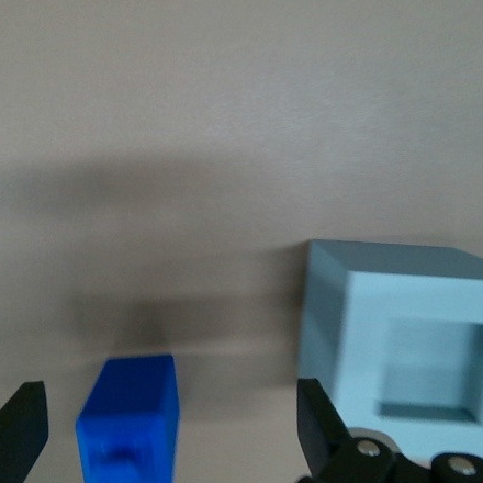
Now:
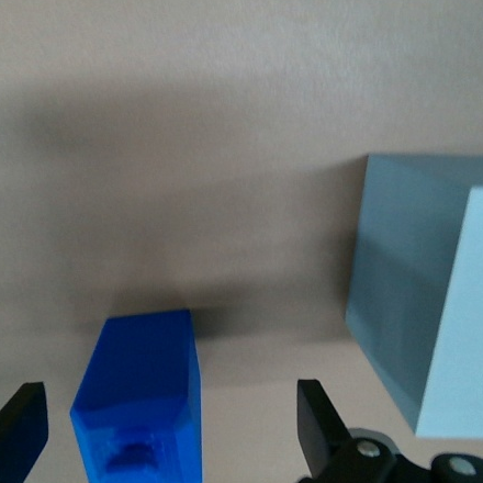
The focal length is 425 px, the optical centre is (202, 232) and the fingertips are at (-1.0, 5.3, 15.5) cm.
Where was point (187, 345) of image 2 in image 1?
[169, 379]
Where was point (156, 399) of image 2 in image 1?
[140, 417]
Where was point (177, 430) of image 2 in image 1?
[154, 440]
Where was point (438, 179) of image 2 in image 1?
[338, 262]
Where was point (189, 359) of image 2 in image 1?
[168, 392]
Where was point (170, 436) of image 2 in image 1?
[149, 445]
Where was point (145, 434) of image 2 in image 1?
[130, 442]
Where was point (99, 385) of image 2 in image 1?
[97, 406]
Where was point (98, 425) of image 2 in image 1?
[96, 432]
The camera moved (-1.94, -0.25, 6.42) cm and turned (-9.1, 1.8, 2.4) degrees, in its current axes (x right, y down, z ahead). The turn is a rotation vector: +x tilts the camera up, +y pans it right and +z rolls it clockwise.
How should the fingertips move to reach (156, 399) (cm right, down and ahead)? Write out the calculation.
Match in image 1: (140, 417)
Lens distortion: small
Corrected for the turn = (140, 417) rotated by (9.1, -1.8, -2.4) degrees = (136, 344)
Disparity in y = 344 - 399 = -55 px
Pixels from centre = 344 - 232 = 112 px
Depth = (focal length * move down - pixels from centre * move ahead) / disparity = (425 * (-0.25) - 112 * 6.42) / (-55) = (-106.25 - 719.04) / (-55) = -825.29 / (-55) = 15.0 cm
Right of the camera = (x - centre x) * depth / focal length = (156 - 202) * 15.0 / 425 = -1.6 cm
Down from the camera = (y - centre y) * depth / focal length = (399 - 232) * 15.0 / 425 = 5.9 cm
Offset = (right, down, depth) - fingertips = (-1.6, 5.9, 15.0) - (-1.0, 5.3, 15.5) = (-0.6, 0.6, -0.5) cm
Between the fingers? yes
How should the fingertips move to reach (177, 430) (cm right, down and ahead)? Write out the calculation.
Match in image 1: (154, 440)
Lens distortion: small
Corrected for the turn = (154, 440) rotated by (9.1, -1.8, -2.4) degrees = (151, 364)
Disparity in y = 364 - 430 = -66 px
Pixels from centre = 364 - 232 = 132 px
Depth = (focal length * move down - pixels from centre * move ahead) / disparity = (425 * (-0.25) - 132 * 6.42) / (-66) = (-106.25 - 847.44) / (-66) = -953.69 / (-66) = 14.4 cm
Right of the camera = (x - centre x) * depth / focal length = (177 - 202) * 14.4 / 425 = -0.8 cm
Down from the camera = (y - centre y) * depth / focal length = (430 - 232) * 14.4 / 425 = 6.7 cm
Offset = (right, down, depth) - fingertips = (-0.8, 6.7, 14.4) - (-1.0, 5.3, 15.5) = (0.2, 1.4, -1.1) cm
Between the fingers? maybe
